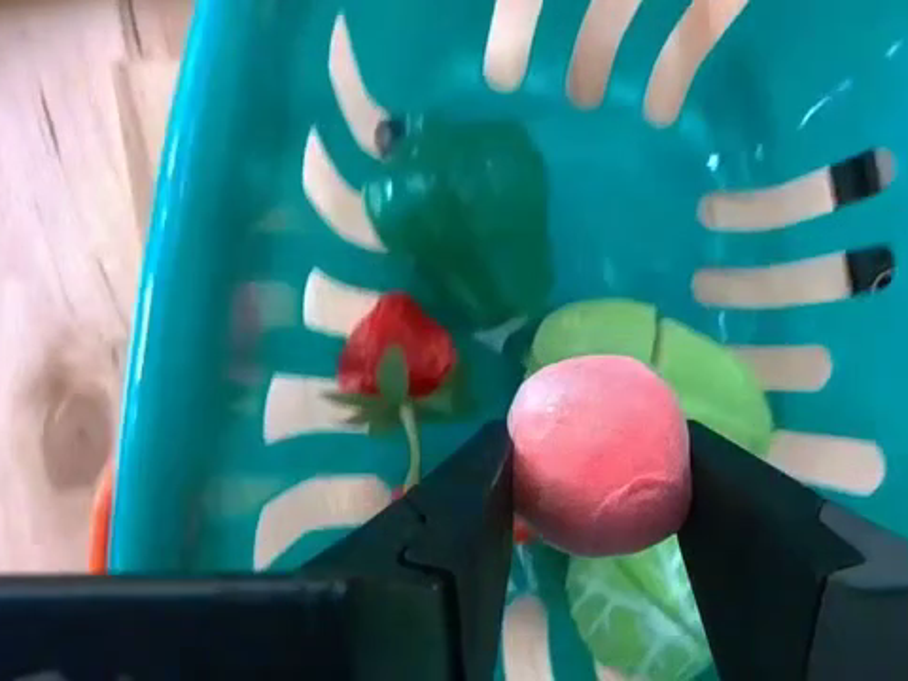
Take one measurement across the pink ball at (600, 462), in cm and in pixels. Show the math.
Real span ≈ 3.2 cm
Edge pixels: (591, 355), (608, 553)
Apparent span = √((608 − 591)² + (553 − 355)²) = 199 px
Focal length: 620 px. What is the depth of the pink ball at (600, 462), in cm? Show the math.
Depth = focal length × real span / apparent span = 620 × 3.2 / 199 = 10.0 cm
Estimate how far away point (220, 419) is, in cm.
8.9
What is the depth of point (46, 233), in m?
0.166
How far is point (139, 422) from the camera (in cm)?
7.6
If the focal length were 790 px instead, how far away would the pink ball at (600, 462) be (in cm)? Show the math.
Depth = focal length × real span / apparent span = 790 × 3.2 / 199 = 12.7 cm
